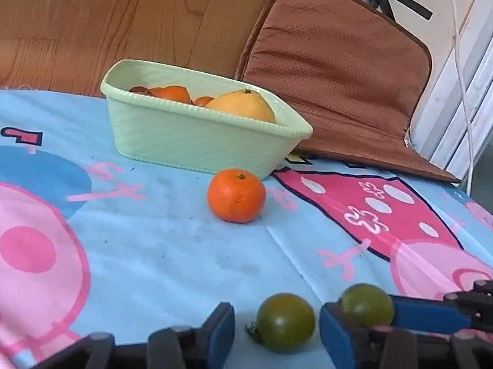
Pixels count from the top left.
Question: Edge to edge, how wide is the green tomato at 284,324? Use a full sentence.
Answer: From the image, the width of the green tomato at 284,324 is estimated at 2.7 centimeters.

